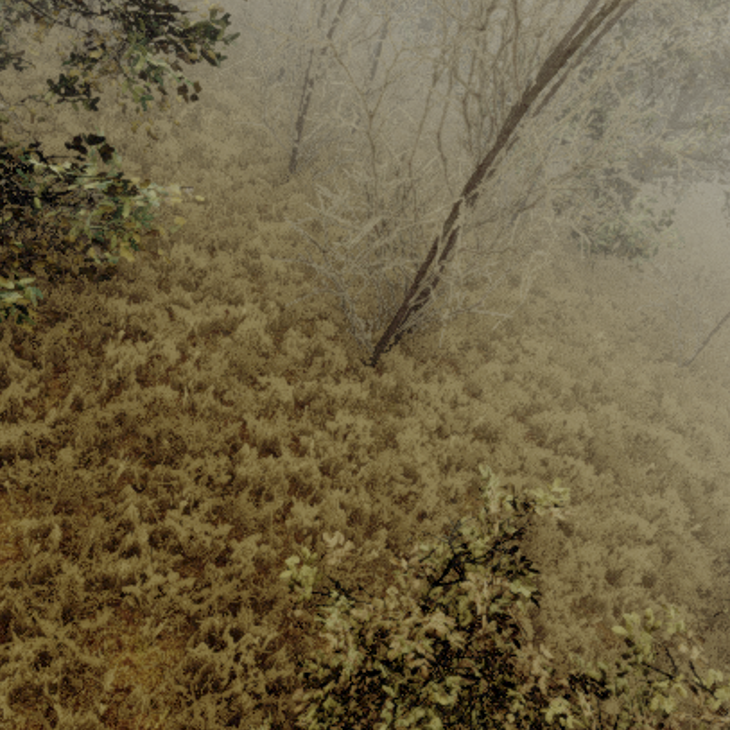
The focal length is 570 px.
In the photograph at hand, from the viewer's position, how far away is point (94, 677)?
4.77m

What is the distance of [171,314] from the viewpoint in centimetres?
849

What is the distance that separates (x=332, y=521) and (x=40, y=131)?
9.05 meters

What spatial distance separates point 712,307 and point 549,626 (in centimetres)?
1253

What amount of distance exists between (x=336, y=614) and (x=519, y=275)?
10.7 meters

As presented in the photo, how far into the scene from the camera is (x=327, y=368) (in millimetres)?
8538

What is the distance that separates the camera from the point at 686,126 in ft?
44.5

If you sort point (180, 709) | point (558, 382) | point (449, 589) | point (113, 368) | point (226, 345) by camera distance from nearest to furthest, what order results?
point (449, 589) → point (180, 709) → point (113, 368) → point (226, 345) → point (558, 382)

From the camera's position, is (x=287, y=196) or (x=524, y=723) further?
(x=287, y=196)

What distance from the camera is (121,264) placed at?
8.19m

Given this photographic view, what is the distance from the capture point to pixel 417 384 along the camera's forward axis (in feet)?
27.6

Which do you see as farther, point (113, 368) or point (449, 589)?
point (113, 368)

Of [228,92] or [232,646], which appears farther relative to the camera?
[228,92]

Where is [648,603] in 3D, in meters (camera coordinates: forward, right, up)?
(7.16, 3.47, -2.87)

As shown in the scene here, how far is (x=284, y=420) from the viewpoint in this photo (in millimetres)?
7213

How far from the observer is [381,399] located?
8.71 meters

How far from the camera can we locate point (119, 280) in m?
8.21

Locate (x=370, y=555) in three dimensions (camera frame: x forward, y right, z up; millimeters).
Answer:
(6360, 73, -1984)

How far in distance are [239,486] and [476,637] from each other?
4087 mm

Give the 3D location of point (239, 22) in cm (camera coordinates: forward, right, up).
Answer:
(1467, -335, 919)

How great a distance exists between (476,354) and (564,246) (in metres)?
7.78

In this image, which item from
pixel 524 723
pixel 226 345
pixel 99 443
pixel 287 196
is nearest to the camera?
pixel 524 723

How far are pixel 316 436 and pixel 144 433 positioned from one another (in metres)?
2.11
